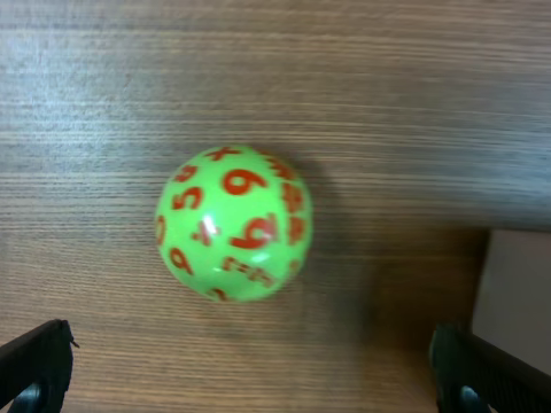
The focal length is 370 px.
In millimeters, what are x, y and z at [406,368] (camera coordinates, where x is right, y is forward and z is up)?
(76, 221, -95)

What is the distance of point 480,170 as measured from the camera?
0.20m

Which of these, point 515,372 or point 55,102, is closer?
point 515,372

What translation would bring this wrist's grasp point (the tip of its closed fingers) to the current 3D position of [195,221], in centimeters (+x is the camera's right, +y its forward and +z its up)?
(-2.1, 3.5, 2.8)

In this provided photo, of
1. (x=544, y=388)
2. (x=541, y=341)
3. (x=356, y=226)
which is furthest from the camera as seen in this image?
(x=356, y=226)

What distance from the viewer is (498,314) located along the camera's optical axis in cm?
19.2

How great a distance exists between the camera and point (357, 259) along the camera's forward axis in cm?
20.4

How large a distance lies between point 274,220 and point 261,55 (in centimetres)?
9.1

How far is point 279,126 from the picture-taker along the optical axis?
0.613ft

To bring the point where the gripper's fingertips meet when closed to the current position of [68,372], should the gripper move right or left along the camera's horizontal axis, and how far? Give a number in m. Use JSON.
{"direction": "left", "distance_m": 0.046}

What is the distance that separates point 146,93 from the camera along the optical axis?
17.9 centimetres

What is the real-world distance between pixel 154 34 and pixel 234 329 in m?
0.16

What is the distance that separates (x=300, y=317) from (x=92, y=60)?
171 millimetres

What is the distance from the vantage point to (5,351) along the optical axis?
7.0 cm

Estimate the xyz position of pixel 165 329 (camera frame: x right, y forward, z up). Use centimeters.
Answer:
(-6.2, 20.5, -6.9)

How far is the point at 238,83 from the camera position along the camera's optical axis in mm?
181

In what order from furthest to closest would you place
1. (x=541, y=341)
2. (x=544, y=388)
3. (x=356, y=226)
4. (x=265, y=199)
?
(x=356, y=226) → (x=541, y=341) → (x=265, y=199) → (x=544, y=388)

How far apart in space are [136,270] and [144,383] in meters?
0.07

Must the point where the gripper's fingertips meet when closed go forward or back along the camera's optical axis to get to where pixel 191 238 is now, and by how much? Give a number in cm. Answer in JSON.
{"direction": "forward", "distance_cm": 3.5}

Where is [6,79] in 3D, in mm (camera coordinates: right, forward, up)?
(-131, 172, 62)

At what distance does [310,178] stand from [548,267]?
0.11m

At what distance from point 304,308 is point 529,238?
0.12 meters

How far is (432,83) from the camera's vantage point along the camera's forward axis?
188 mm

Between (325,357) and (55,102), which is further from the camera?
(325,357)

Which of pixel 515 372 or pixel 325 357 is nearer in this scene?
pixel 515 372

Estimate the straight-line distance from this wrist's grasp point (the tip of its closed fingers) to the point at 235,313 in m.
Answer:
0.12

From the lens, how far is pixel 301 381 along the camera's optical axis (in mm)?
218
